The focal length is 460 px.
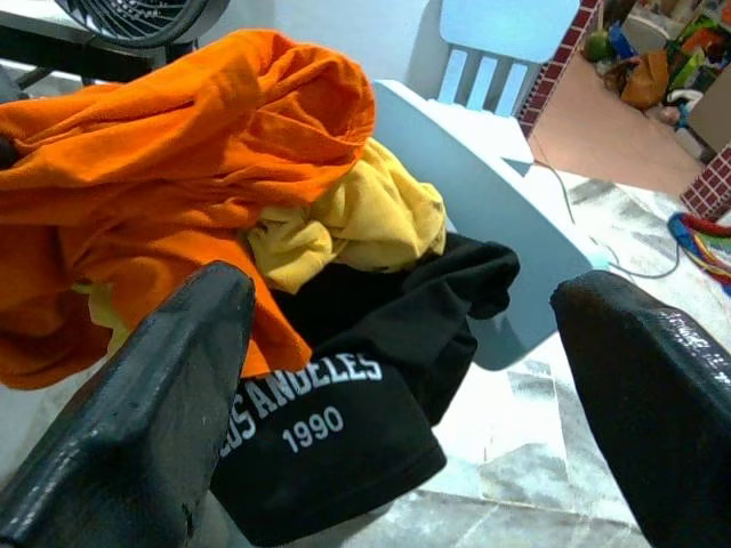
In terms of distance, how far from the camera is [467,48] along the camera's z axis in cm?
133.7

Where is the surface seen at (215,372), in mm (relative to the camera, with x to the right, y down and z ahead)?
(-25, 18, 80)

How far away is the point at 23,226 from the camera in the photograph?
238mm

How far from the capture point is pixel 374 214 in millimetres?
331

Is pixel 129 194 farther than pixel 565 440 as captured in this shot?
No

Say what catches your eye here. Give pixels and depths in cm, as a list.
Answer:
- yellow garment (366, 218): 32.9 cm

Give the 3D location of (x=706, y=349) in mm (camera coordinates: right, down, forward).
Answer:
(49, 12, 66)

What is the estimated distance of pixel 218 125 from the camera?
0.255 m

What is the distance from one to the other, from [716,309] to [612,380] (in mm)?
1787

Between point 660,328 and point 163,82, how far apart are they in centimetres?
25.9

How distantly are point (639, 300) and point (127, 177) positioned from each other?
9.10 inches

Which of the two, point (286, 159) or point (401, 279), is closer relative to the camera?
point (286, 159)

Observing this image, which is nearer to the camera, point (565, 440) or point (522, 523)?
point (522, 523)

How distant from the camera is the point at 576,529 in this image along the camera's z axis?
0.903 m

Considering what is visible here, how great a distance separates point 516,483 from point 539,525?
81 mm

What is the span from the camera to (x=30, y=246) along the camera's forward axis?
24.2cm

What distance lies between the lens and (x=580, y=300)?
92 mm

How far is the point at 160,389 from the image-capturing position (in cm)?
6.1
